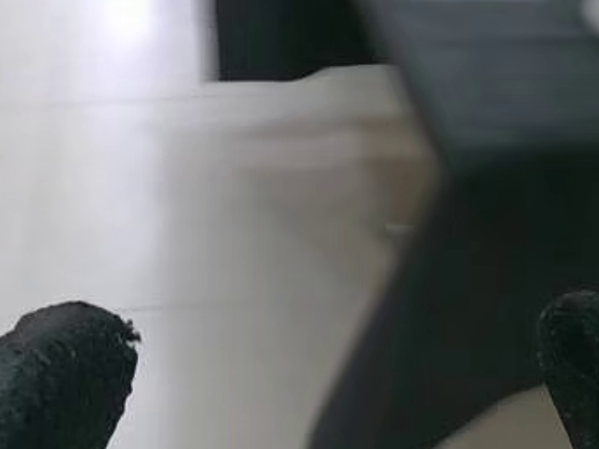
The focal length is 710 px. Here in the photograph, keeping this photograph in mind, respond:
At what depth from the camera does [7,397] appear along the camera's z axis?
6.7cm

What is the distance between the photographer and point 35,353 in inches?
2.95

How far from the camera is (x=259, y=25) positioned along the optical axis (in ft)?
2.767

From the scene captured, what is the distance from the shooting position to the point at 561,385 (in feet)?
0.319
